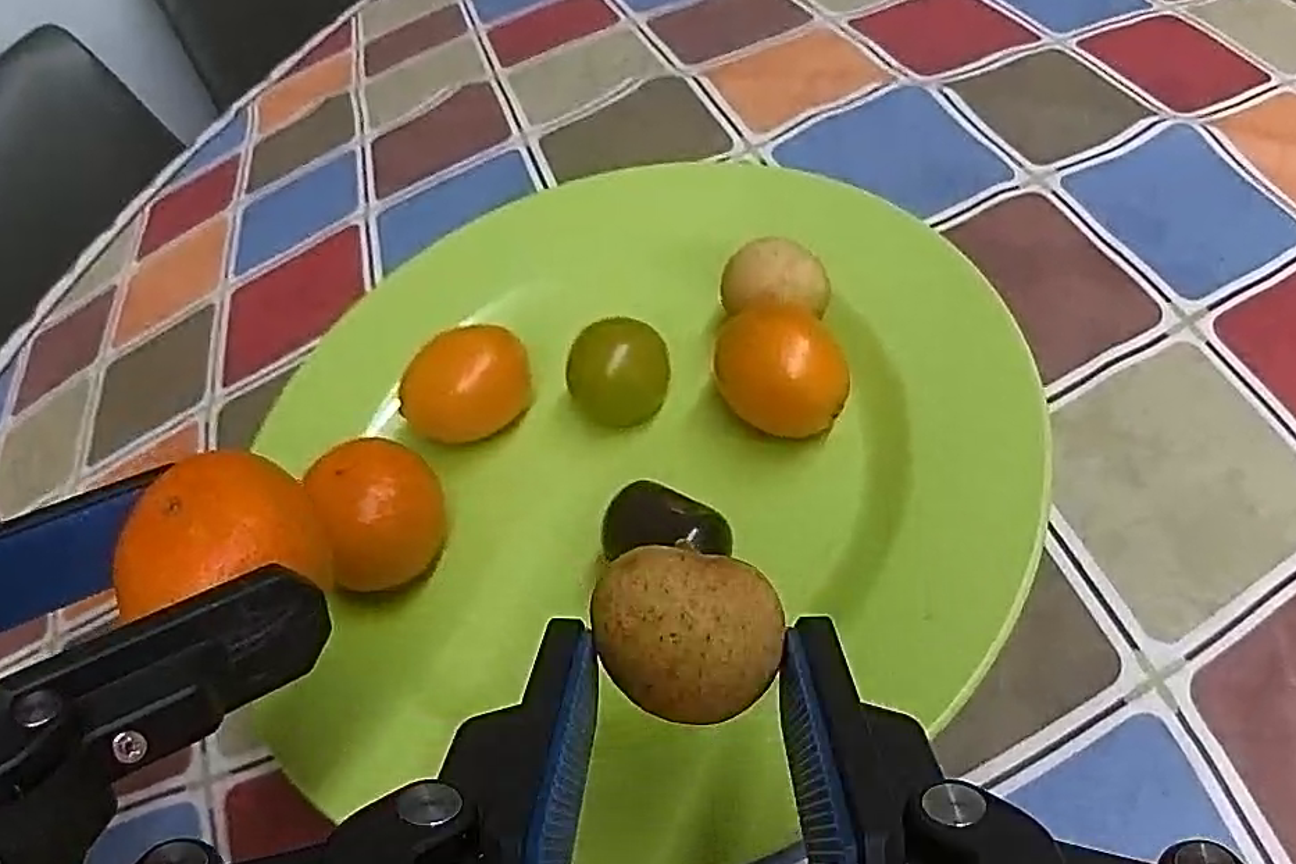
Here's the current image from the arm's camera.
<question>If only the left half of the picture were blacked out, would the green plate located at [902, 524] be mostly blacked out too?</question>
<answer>no</answer>
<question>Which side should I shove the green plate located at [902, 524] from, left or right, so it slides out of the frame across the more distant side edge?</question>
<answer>right</answer>
